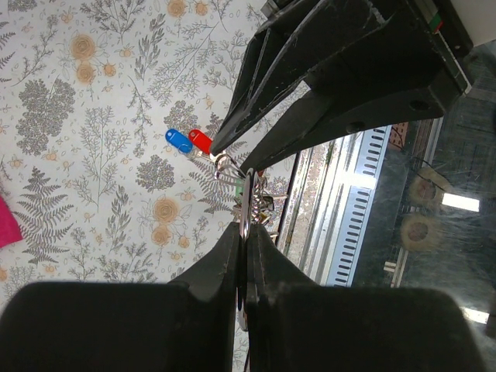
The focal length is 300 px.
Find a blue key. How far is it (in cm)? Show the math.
Position in the image: (180, 141)
Edges: (167, 132), (191, 150)
Size in the image = sqrt((191 - 167)^2 + (150 - 132)^2) = 30 px
Physical size ≈ 4.8 cm
Depth = focal length * physical size / size in the image = 300 * 4.8 / 30 = 48.0 cm
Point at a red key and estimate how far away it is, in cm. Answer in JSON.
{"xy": [197, 137], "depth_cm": 46.0}
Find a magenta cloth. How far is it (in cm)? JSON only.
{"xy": [11, 235], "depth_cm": 47.2}
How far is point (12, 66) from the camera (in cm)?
47.4
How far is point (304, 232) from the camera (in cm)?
48.0
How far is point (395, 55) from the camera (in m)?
0.13
